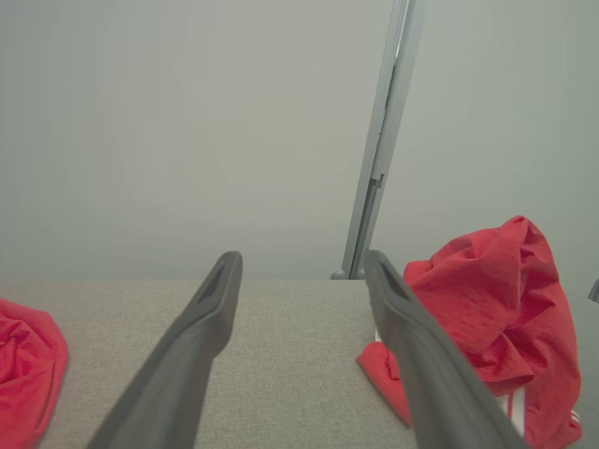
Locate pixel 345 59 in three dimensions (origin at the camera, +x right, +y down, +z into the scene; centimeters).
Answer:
(9.6, -34.2, 64.1)

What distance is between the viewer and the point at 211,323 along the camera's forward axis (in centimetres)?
7.8

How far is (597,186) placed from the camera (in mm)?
888

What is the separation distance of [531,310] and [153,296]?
1.374 feet

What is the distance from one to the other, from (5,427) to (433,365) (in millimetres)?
275

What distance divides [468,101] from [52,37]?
2.764 ft

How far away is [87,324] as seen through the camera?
0.31m

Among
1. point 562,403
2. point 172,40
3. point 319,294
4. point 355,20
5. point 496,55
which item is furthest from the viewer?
point 496,55

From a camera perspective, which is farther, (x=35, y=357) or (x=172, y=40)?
(x=172, y=40)

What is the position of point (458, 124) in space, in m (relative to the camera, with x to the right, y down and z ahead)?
(0.391, -0.246, 0.741)

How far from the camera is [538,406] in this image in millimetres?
233

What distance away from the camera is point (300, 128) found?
0.66 m

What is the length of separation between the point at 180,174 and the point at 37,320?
404mm

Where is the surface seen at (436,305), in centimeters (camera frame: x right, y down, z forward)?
(13.4, 7.9, 28.9)

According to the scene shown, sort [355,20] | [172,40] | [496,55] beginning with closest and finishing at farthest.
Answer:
[172,40]
[355,20]
[496,55]

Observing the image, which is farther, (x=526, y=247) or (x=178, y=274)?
(x=178, y=274)

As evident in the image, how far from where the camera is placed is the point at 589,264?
99.4cm

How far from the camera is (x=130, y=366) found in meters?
0.27

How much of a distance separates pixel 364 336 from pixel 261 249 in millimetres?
417

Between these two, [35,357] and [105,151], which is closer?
[35,357]

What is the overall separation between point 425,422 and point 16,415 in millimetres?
276

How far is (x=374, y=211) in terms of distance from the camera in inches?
30.37

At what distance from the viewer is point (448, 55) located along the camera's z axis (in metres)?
0.68
